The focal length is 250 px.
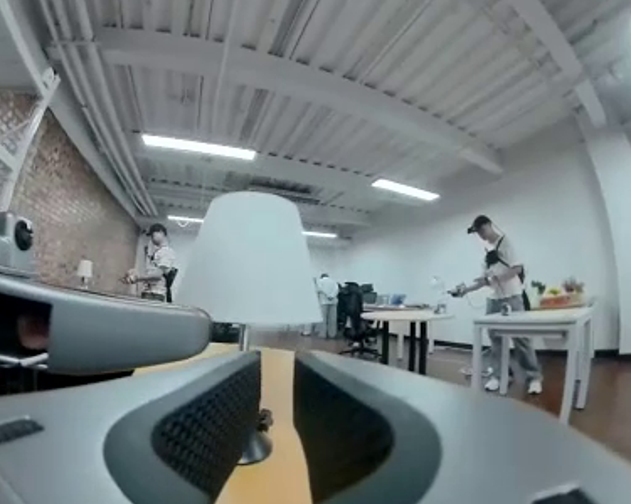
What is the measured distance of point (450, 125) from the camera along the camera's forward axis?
8.579 feet

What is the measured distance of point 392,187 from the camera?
3.145 metres

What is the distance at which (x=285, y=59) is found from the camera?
1740mm

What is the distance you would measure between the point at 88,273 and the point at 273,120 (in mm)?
2625

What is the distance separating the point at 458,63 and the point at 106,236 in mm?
4778

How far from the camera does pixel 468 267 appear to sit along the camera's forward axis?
3666 millimetres

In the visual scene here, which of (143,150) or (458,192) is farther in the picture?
(458,192)

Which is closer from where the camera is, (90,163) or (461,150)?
(90,163)

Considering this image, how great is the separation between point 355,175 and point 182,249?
133.19 inches

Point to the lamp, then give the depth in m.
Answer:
(244,266), 0.285 m

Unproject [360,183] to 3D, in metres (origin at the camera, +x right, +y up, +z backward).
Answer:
(0.739, 1.074, -3.936)

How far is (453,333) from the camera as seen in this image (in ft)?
12.503

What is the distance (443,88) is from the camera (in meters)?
2.077

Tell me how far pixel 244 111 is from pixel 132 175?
2051mm

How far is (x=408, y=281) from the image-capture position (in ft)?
15.437

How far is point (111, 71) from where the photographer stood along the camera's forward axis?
1.526m

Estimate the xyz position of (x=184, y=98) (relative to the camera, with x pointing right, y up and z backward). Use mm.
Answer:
(-1313, 1560, -2063)

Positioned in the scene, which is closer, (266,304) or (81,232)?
(266,304)
